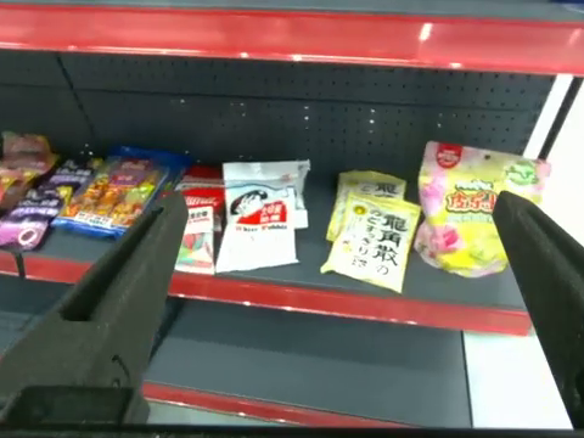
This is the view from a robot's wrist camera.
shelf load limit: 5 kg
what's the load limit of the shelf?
5 kg
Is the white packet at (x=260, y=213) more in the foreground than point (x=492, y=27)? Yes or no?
no
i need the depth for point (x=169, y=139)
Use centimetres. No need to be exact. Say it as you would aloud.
eighty-eight centimetres
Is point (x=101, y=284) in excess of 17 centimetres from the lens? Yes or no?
no
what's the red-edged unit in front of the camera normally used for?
displaying goods for sale
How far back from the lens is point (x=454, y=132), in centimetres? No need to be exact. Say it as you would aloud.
seventy-four centimetres
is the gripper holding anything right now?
no, nothing
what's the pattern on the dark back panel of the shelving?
rows of small holes
